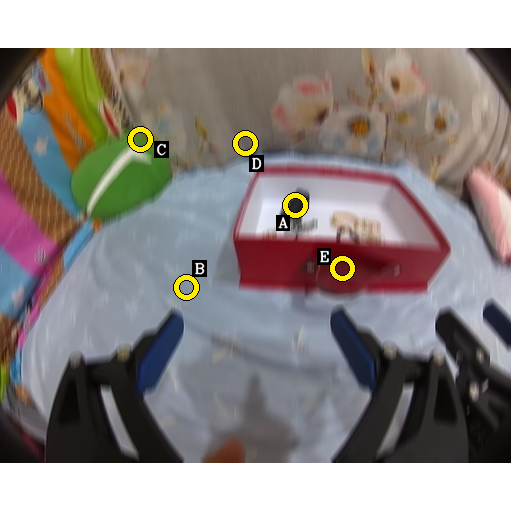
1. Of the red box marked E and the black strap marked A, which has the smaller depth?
The red box
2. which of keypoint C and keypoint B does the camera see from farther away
Keypoint C
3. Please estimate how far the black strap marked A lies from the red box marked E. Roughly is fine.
189 millimeters
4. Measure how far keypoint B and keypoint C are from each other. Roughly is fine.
575 millimeters
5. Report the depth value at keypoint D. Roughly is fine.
541 millimeters
